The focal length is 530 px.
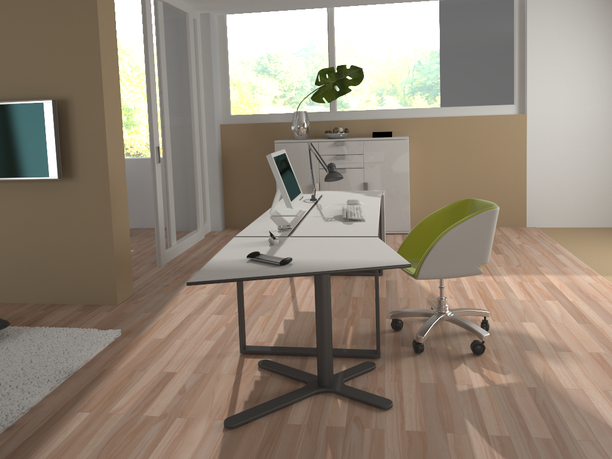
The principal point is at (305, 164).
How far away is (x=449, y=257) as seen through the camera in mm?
2948

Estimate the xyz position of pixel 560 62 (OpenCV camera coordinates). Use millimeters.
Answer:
(2839, -1136, 5859)

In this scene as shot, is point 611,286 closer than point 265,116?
Yes

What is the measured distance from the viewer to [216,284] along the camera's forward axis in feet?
14.2

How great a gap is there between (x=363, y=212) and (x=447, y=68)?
3232 mm

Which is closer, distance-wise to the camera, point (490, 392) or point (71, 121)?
point (490, 392)

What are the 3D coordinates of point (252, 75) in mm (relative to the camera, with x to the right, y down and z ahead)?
(-663, -1108, 6518)

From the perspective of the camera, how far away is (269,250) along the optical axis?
262 cm

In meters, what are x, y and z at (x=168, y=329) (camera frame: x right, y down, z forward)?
(-0.90, 1.08, 3.44)

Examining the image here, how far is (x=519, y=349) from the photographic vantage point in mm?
2974

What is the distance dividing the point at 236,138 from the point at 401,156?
2.05 meters

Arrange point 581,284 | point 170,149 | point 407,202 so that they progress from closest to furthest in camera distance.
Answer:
point 581,284
point 170,149
point 407,202

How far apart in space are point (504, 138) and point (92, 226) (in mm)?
4464

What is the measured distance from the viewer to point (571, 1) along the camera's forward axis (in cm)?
579

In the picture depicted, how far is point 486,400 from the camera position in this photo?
246 centimetres

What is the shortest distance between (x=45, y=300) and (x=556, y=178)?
5.30 meters

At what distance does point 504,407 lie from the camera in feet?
7.85

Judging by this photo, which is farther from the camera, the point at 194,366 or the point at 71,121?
the point at 71,121

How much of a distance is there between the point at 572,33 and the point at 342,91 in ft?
8.58

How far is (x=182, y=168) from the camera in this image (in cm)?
555

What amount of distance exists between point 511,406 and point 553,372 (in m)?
0.44

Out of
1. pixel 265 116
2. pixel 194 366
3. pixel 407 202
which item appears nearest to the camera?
pixel 194 366

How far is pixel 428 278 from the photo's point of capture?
9.65 ft
